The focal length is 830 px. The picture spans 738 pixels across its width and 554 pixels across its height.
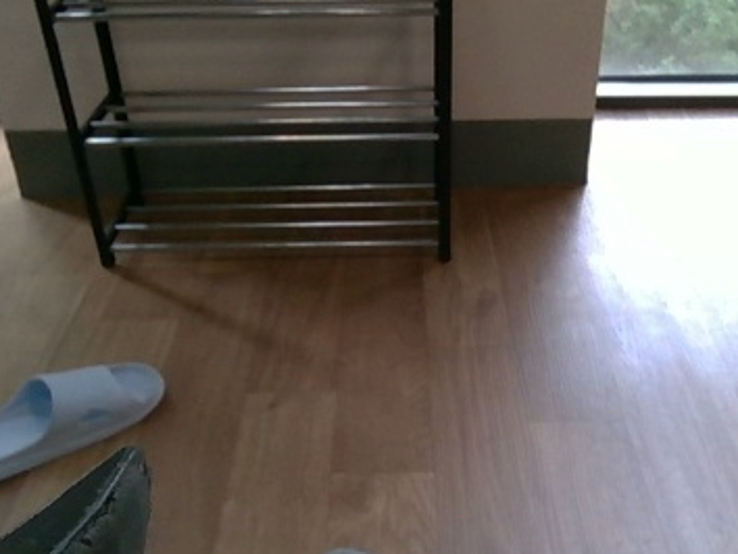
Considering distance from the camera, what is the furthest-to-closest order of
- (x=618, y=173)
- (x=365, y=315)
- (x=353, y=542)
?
1. (x=618, y=173)
2. (x=365, y=315)
3. (x=353, y=542)

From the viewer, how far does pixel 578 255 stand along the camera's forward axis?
112.8cm

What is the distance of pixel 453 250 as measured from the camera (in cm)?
114.6

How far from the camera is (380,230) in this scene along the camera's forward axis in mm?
1185

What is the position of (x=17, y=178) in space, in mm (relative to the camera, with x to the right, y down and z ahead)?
(-535, -151, 1309)

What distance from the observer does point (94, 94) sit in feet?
3.974

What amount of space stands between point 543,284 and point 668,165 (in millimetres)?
441

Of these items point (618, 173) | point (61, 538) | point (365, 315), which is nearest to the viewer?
point (61, 538)

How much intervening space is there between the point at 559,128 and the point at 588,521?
0.671 m

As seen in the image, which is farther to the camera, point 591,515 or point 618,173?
point 618,173

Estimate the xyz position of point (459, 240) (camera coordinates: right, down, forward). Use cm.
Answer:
(13.0, -5.1, 117.3)

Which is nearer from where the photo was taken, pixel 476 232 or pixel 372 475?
pixel 372 475

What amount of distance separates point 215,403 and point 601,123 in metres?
0.938

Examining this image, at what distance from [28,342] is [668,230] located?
0.862 meters

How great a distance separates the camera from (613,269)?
1090 mm

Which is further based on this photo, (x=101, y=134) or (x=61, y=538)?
(x=101, y=134)

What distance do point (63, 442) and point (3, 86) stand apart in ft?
2.078

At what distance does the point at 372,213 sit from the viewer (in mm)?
1238

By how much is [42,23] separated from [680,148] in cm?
100.8

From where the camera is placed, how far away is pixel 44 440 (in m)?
0.819

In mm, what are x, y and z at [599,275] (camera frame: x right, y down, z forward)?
(305, -1, 1081)

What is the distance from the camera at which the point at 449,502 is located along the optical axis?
0.770 m

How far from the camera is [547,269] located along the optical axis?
1095 millimetres
